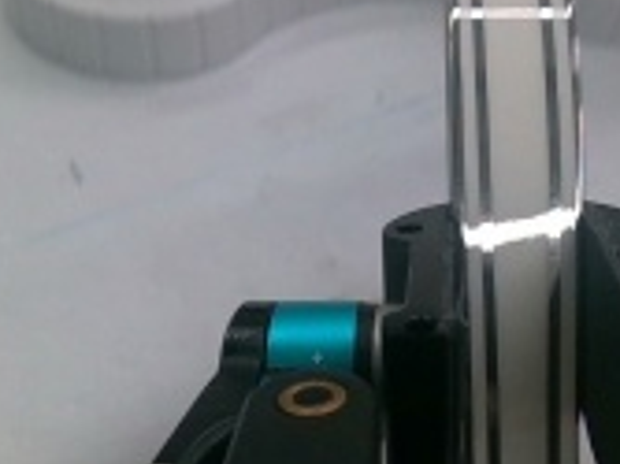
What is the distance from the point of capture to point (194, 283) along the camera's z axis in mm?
151

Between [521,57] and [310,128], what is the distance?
75 millimetres

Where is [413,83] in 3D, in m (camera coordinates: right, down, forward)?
(0.025, -0.034, 0.187)

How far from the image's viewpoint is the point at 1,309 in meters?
0.146

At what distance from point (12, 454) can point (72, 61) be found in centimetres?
8.7

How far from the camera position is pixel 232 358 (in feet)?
0.288

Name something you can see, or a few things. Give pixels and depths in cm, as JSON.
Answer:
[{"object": "white strap", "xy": [514, 116], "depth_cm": 10.3}]

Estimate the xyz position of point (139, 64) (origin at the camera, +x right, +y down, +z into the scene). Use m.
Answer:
(-0.035, -0.035, 0.181)

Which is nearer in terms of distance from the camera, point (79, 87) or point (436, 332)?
point (436, 332)

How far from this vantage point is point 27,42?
7.34 inches

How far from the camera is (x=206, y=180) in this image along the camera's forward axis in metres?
0.166

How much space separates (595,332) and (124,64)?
0.410 ft

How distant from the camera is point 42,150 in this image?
16.8cm

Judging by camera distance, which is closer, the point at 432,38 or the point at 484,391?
the point at 484,391

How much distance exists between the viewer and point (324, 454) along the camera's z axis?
0.065 m

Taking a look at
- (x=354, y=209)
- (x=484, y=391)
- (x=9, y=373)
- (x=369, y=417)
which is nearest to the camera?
(x=369, y=417)

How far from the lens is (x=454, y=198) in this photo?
0.101 m
